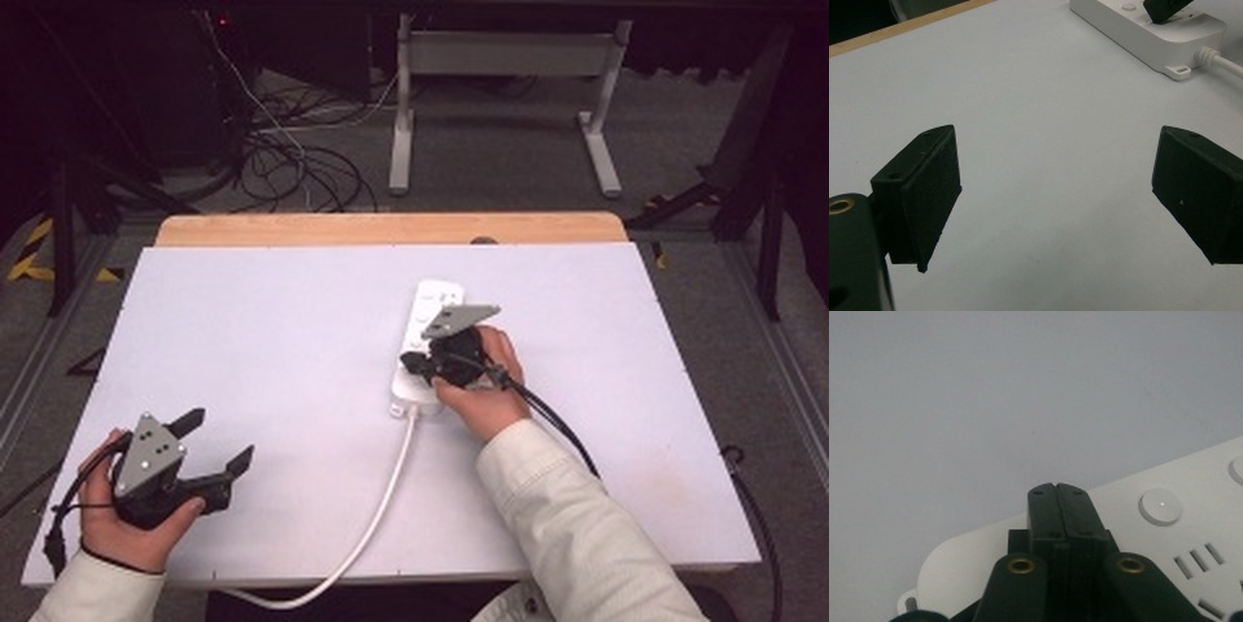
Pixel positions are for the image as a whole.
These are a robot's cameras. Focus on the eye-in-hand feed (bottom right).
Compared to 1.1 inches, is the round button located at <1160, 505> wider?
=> nope
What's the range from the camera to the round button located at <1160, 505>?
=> 5 inches
